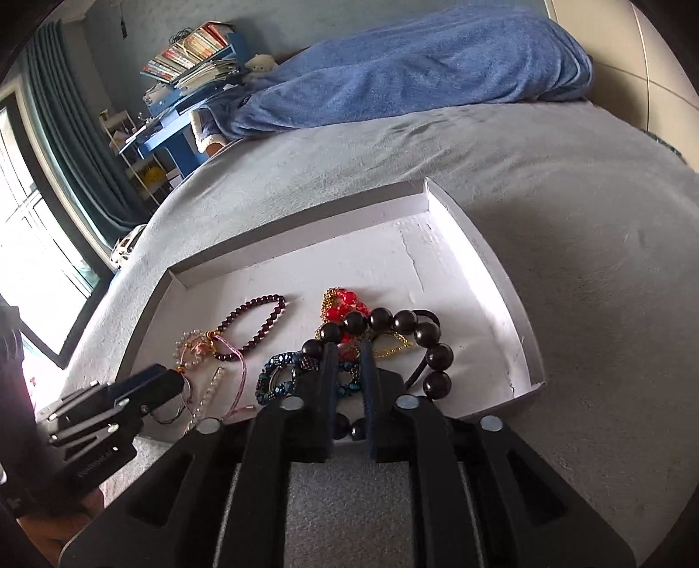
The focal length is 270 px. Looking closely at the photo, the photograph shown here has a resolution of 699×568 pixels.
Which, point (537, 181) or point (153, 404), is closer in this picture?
point (153, 404)

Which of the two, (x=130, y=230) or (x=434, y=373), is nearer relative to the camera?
(x=434, y=373)

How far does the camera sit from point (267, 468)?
0.052 metres

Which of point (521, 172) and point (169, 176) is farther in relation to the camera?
point (169, 176)

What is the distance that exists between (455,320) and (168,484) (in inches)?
6.34

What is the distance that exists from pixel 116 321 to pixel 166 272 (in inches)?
6.20

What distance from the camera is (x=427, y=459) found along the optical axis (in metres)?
0.055

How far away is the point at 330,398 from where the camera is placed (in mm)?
85

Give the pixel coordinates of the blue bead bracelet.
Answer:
[279, 375]

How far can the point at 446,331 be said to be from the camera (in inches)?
5.97

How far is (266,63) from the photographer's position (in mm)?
1055

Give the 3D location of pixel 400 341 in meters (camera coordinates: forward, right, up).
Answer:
(0.156, 0.032, -0.032)

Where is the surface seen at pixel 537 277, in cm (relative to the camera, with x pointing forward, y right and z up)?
(15.6, 13.6, 0.7)

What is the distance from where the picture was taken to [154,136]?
108.4 centimetres

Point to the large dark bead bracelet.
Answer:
(393,321)

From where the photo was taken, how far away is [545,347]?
12.3cm

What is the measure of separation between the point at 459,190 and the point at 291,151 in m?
0.435

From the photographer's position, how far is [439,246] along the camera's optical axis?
0.199m

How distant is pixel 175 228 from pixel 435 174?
0.479m
